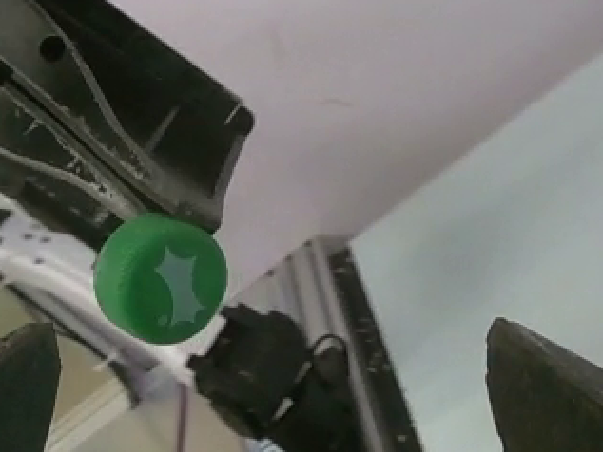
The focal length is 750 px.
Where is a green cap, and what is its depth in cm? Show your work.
Pixel: (160, 270)
Opposite edges: (100, 257), (221, 302)
Apparent size = √((221 - 100)² + (302 - 257)²) = 129 px
Real size ≈ 3.0 cm
Depth = focal length · real size / apparent size = 750 · 3.0 / 129 = 17.4 cm
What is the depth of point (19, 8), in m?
0.225
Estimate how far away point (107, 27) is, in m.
0.260
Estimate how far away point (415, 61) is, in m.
0.796
